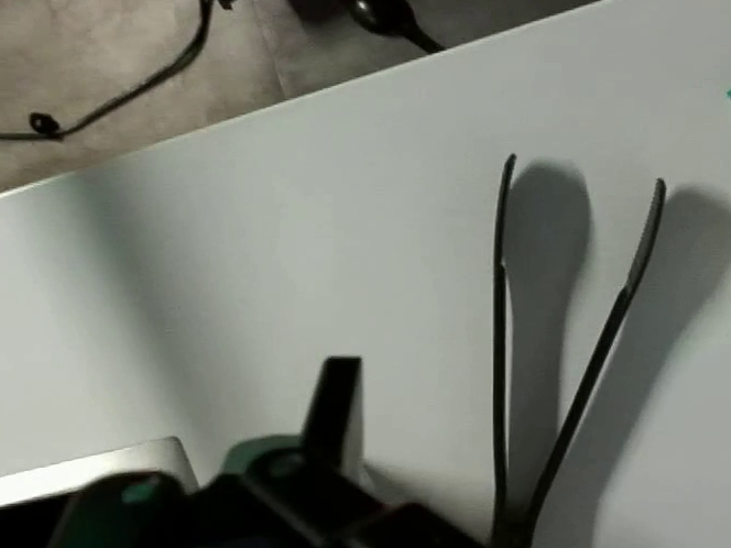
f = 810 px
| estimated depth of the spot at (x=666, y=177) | 37.5 cm |
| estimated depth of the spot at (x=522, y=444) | 42.0 cm |
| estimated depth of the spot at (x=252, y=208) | 42.7 cm |
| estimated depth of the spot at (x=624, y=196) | 38.1 cm |
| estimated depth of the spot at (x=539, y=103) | 38.2 cm |
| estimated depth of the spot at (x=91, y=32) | 141.9 cm |
